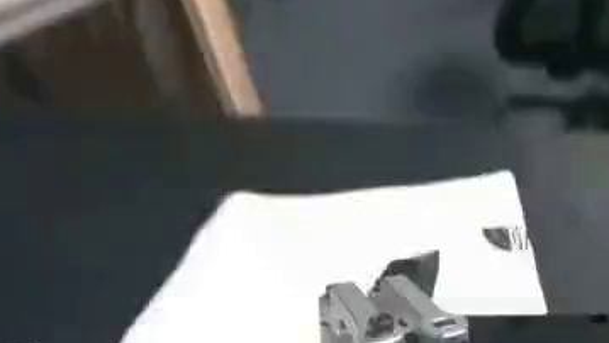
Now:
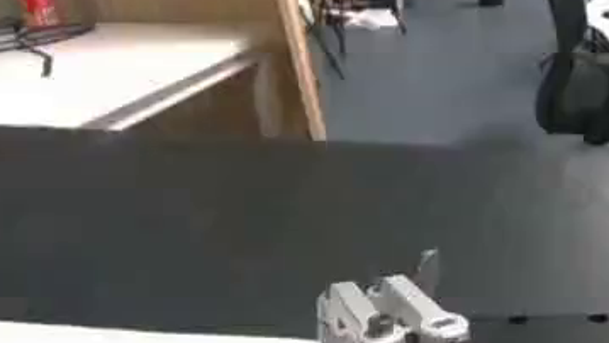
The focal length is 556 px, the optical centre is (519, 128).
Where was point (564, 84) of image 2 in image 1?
[526, 10]
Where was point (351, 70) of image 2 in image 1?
out of view
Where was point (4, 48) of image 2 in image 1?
out of view
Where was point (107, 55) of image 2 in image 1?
out of view
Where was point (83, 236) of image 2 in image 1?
out of view
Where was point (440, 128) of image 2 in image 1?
[390, 54]
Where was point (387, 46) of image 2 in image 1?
out of view
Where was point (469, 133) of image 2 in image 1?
[422, 60]
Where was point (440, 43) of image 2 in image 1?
out of view
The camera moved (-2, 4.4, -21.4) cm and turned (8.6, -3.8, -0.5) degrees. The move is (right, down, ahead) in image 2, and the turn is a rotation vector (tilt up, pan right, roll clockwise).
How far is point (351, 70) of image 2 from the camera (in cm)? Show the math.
In image 1: out of view, so can't triangulate
Depth by eye ~ 364.1 cm
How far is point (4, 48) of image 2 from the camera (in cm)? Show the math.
In image 1: out of view, so can't triangulate
Depth by eye ~ 114.6 cm
